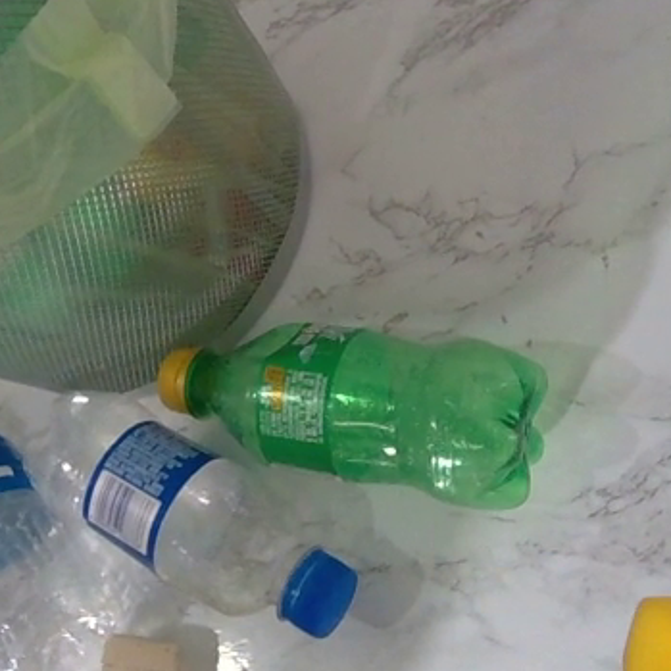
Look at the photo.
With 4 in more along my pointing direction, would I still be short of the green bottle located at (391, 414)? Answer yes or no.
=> yes
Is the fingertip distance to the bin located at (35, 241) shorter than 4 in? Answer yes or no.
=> no
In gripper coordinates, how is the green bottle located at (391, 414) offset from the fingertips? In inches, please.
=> It's 1.7 in right, 2.6 in down and 6.6 in forward.
